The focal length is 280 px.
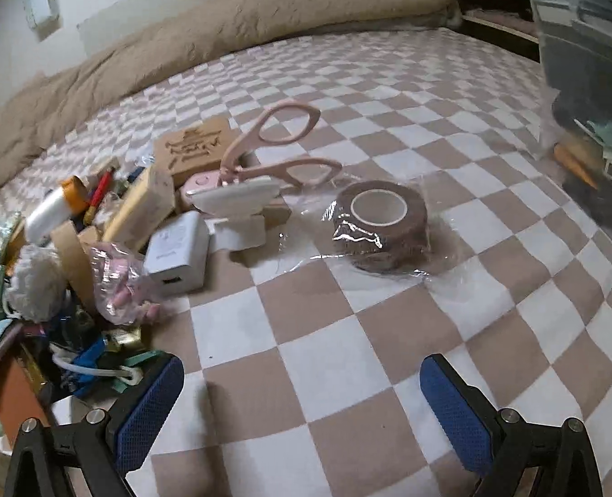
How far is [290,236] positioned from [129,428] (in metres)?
0.13

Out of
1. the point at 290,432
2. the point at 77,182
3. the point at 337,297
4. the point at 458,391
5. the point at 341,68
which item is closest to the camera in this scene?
the point at 458,391

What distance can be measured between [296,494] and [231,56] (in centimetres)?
89.5

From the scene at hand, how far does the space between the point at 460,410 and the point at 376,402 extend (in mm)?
41

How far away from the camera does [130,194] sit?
6.43 inches

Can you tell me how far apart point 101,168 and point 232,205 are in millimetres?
253

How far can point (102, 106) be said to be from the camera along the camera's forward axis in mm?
624

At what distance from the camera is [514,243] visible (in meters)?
0.14

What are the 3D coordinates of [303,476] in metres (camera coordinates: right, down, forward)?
(-0.001, 0.089, 0.083)

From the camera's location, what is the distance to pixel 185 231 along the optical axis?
0.16 metres

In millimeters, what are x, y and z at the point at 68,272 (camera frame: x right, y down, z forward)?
(-133, 9, 114)

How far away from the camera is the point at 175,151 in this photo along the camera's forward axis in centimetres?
22.2

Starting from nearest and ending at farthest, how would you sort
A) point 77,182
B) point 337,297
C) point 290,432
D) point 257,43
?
point 290,432 < point 337,297 < point 77,182 < point 257,43

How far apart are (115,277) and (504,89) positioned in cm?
56.7

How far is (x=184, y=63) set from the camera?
640 millimetres

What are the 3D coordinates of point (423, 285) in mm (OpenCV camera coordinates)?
(60, 18, 133)

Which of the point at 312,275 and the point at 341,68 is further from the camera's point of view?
the point at 341,68

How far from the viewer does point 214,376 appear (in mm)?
118

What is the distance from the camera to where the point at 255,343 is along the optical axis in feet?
0.42

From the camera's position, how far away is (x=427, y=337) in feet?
0.38

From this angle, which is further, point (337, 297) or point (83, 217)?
point (83, 217)

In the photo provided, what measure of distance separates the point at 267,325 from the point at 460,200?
0.15 meters

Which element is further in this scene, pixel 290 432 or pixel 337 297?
pixel 337 297
